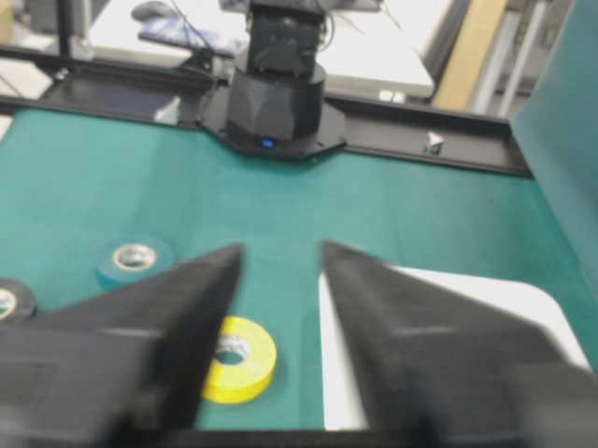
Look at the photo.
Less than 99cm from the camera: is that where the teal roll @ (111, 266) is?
yes
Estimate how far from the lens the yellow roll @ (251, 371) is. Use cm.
45.8
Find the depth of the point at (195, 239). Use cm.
60.5
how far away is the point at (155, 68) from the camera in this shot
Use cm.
90.9
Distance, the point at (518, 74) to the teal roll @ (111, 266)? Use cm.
242.5
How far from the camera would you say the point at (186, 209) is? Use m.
0.645
